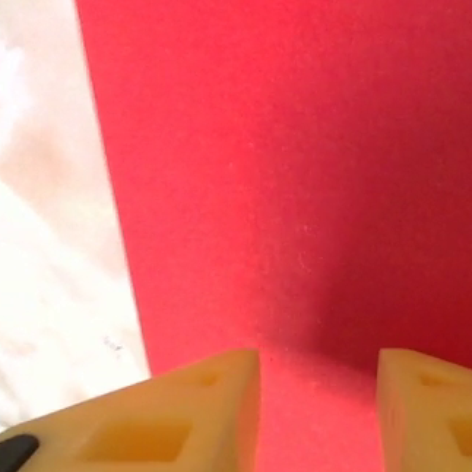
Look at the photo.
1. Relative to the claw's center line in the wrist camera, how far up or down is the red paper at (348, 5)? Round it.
0.05 m up.
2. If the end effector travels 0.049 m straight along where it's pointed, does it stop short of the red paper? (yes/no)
no
